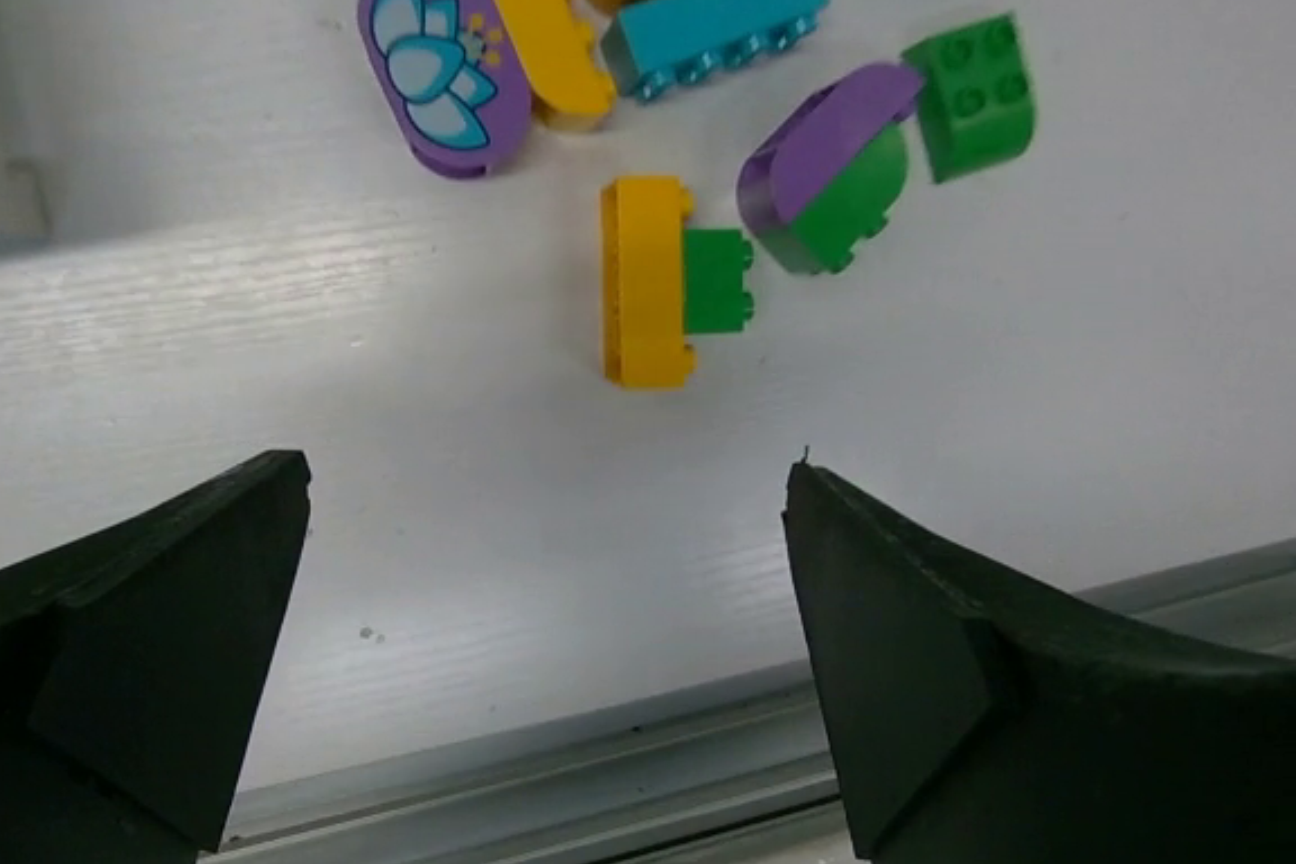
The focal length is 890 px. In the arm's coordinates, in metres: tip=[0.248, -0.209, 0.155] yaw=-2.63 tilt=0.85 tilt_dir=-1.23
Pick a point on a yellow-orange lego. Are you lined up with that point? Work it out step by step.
Yellow-orange lego: pixel (572, 91)
Where the gripper would land if lowered vertically: (480, 409)
Gap right in the image ~ 0.023 m
Gap up in the image ~ 0.095 m
Image right, in the arm's axes = (cos(yaw), sin(yaw)) = (cos(-2.63), sin(-2.63)) = (-0.872, -0.490)
Image up, in the arm's axes = (-sin(yaw), cos(yaw)) = (0.490, -0.872)
Move = gap right * image right + gap up * image up = 0.023 * (-0.872, -0.490) + 0.095 * (0.490, -0.872) = (0.026, -0.094) m
Target = tip + move = (0.248, -0.209) + (0.026, -0.094) = (0.274, -0.303) m
Distance to move = sqrt(0.026**2 + (-0.094)**2) = 0.098 m
Lined up (within 0.02 m)? 0.098 >= 0.02, so no
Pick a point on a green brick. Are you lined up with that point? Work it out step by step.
Green brick: pixel (977, 109)
Where the gripper would land if lowered vertically: (480, 409)
Gap right in the image ~ 0.158 m
Gap up in the image ~ 0.098 m
Image right, in the arm's axes = (cos(yaw), sin(yaw)) = (cos(-2.63), sin(-2.63)) = (-0.872, -0.490)
Image up, in the arm's axes = (-sin(yaw), cos(yaw)) = (0.490, -0.872)
Move = gap right * image right + gap up * image up = 0.158 * (-0.872, -0.490) + 0.098 * (0.490, -0.872) = (-0.090, -0.163) m
Target = tip + move = (0.248, -0.209) + (-0.090, -0.163) = (0.158, -0.372) m
Distance to move = sqrt((-0.090)**2 + (-0.163)**2) = 0.186 m
Lined up (within 0.02 m)? 0.186 >= 0.02, so no
